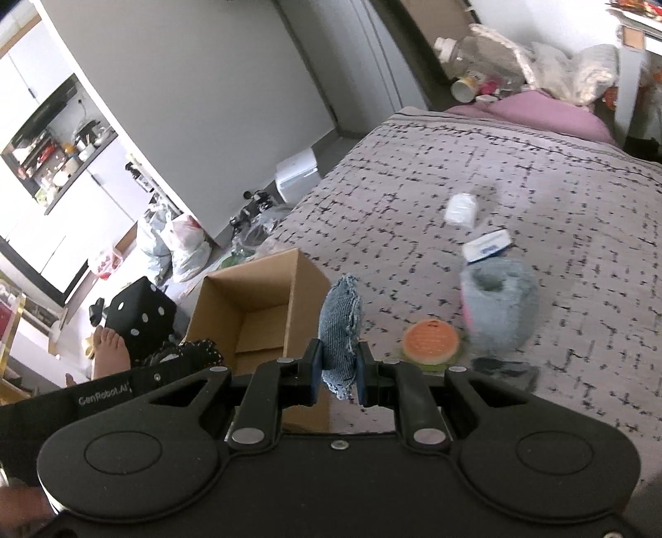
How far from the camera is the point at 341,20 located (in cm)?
96.4

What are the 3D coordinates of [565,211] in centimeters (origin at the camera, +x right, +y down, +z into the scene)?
(29.4, -8.0, 31.9)

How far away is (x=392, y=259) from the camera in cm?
39.7

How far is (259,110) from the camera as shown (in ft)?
4.174

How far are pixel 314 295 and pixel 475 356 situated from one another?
0.181 m

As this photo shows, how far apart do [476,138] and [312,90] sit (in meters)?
1.253

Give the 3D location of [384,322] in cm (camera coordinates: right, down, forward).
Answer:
(5.1, 5.6, 34.7)

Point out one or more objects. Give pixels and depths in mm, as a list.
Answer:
- orange toy (431,342): 278 mm
- small white packet (486,246): 278 mm
- white bottle (460,210): 365 mm
- grey plush (499,304): 234 mm

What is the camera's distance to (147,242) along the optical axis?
1.354 m

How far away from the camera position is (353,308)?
133mm

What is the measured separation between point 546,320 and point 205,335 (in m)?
0.391

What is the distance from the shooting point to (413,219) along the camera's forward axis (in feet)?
1.392

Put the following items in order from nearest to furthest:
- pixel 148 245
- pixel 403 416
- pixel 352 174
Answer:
pixel 403 416, pixel 352 174, pixel 148 245

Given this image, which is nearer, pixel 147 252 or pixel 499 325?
pixel 499 325

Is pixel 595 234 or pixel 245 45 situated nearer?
pixel 595 234

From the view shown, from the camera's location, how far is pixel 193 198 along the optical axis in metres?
1.239

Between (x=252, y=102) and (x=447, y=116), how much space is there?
3.415ft

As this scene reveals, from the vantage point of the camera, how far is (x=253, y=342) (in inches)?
15.72
